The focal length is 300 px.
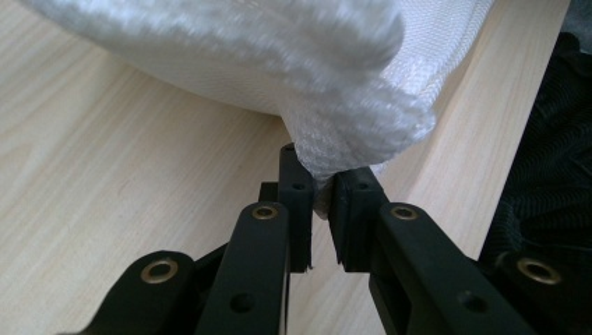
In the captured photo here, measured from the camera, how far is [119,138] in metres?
0.17

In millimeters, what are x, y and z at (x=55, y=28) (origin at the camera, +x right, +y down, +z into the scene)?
(-153, -88, 190)

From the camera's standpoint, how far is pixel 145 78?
182mm

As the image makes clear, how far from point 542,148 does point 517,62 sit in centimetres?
6.0

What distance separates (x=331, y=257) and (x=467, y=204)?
0.265ft

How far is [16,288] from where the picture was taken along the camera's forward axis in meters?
0.14

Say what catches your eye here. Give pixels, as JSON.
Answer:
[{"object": "cloth", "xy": [279, 69]}]

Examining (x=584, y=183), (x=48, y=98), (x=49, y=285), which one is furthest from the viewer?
(x=584, y=183)

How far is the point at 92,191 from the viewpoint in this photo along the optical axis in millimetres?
160

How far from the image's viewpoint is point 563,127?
209mm

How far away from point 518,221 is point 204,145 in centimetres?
19.7

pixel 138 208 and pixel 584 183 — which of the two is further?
pixel 584 183

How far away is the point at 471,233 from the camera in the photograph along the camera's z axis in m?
0.16

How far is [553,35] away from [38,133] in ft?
1.10

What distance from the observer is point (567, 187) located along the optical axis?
0.19 meters

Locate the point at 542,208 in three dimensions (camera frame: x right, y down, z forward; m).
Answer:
(0.152, 0.025, 0.186)

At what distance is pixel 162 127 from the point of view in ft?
0.57

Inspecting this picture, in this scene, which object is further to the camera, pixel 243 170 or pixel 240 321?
pixel 243 170
